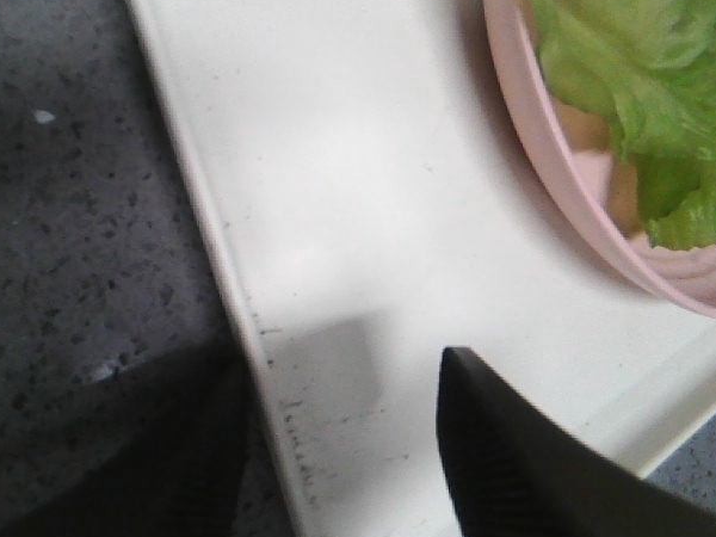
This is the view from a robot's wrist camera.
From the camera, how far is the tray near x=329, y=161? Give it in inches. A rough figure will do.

6 in

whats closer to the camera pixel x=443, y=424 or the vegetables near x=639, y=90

Pixel x=443, y=424

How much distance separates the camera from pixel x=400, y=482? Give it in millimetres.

149 mm

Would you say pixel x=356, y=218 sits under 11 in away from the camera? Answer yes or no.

Yes

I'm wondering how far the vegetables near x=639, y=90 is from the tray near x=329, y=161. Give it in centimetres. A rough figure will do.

9 cm

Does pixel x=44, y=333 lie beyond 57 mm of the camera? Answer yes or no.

Yes

